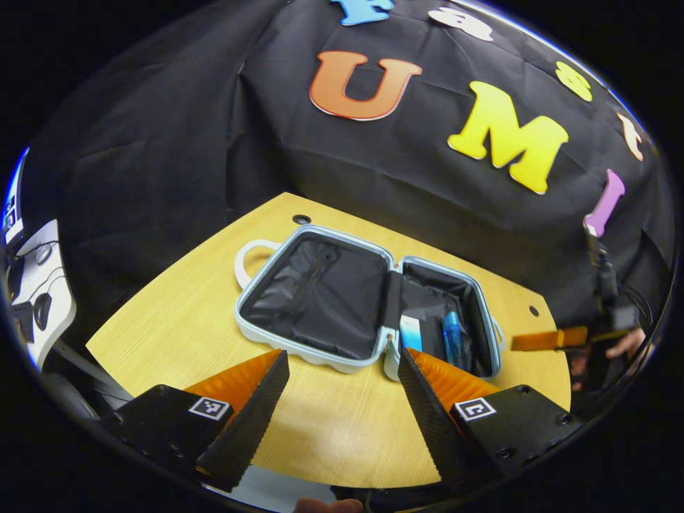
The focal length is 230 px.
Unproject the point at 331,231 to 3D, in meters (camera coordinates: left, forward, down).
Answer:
(0.023, 0.489, -0.061)

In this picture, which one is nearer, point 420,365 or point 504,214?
point 420,365

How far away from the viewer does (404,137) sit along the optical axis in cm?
52.0

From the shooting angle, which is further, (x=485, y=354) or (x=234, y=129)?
(x=234, y=129)

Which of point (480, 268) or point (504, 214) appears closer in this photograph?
point (504, 214)

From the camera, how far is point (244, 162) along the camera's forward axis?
2.152 ft

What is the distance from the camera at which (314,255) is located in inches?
17.76

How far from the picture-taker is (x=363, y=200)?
2.194 ft

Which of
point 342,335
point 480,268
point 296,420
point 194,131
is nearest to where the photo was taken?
point 296,420

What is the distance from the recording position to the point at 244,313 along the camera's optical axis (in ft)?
0.941

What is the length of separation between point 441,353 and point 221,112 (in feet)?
2.993

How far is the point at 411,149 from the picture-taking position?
0.533 meters

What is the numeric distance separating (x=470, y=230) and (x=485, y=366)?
0.457 m

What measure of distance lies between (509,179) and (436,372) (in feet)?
2.121

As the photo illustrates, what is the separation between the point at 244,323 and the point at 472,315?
1.472 feet

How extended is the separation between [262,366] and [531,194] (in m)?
0.751

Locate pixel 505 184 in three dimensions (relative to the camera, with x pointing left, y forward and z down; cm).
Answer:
(-46.0, 48.7, -23.6)

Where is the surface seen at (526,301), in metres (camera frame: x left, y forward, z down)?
(-0.630, 0.572, 0.175)

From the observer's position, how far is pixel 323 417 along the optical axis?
231 millimetres

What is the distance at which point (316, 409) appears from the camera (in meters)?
0.239

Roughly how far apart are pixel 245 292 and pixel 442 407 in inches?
11.53

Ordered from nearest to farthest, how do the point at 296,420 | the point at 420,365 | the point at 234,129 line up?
the point at 420,365 < the point at 296,420 < the point at 234,129

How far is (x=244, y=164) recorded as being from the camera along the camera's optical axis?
0.662 m
